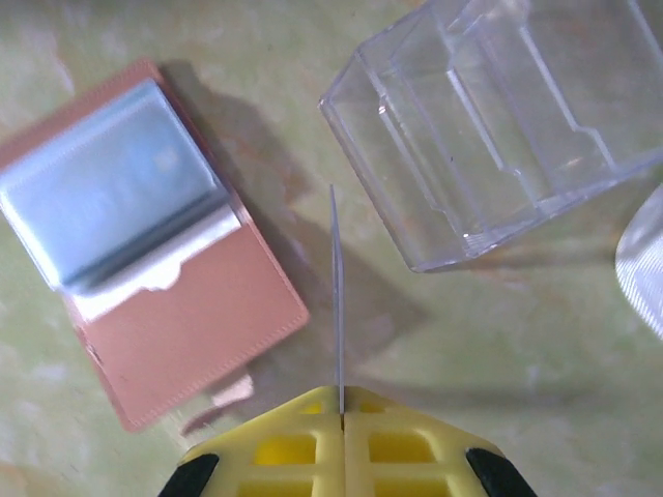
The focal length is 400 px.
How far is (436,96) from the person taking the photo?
21.5 cm

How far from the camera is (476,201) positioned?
21.6 cm

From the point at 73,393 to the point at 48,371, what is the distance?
0.018 m

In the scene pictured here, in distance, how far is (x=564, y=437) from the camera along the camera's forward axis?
22.2cm

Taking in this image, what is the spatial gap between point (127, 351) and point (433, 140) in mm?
189

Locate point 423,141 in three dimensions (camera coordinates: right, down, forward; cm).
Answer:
(4.7, -5.8, 21.5)

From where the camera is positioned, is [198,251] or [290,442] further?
[198,251]

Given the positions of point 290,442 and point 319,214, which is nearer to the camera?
point 290,442

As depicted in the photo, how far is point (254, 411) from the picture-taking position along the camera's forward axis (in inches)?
8.43

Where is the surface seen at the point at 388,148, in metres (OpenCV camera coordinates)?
(0.029, -0.053, 0.214)

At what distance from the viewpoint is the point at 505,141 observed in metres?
0.217

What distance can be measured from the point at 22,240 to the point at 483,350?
243 millimetres

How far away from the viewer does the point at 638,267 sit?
8.07 inches

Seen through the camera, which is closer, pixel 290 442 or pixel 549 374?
pixel 290 442

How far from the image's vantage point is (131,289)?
19.8 cm

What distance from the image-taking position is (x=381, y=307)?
0.217 metres

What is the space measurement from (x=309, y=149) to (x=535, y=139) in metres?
0.122
